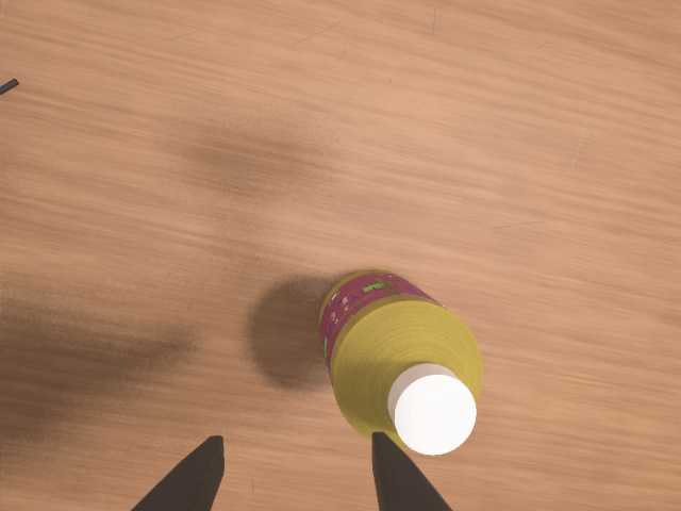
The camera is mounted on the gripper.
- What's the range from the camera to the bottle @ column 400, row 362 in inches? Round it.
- 8 inches
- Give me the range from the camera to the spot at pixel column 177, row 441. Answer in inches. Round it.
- 13 inches
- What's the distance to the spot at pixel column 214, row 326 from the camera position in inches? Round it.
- 13 inches
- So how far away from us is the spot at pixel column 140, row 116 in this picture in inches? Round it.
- 12 inches
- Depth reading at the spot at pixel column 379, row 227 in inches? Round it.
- 13 inches
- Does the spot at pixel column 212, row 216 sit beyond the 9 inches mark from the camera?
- yep
